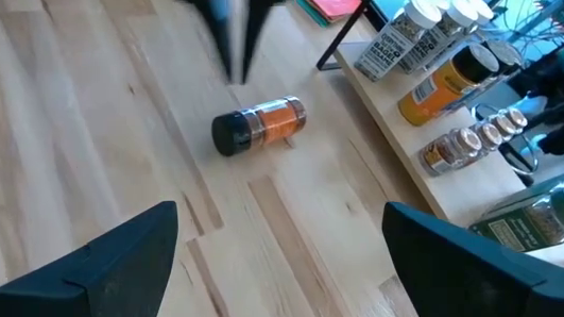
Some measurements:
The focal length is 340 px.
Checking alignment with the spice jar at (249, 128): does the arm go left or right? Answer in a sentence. Measured against the claw, the spice jar at (249, 128) lies left.
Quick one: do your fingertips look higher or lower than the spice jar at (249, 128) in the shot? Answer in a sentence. In the shot, the fingertips appear lower than the spice jar at (249, 128).
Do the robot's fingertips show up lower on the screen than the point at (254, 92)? Yes.
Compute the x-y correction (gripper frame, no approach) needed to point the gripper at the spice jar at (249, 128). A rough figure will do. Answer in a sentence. The alignment correction needed for the spice jar at (249, 128) in the gripper's own frame is 1 centimetre left and 4 centimetres down.
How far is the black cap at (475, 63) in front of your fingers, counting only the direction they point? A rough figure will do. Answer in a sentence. The approach-axis offset between the TCP and the black cap at (475, 63) is 30 centimetres.
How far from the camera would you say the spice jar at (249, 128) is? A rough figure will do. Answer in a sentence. In this image, the depth of the spice jar at (249, 128) is roughly 35 centimetres.
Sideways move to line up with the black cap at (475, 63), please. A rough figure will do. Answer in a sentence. I need to move sideways to line up with the black cap at (475, 63), and the move is 24 centimetres right.
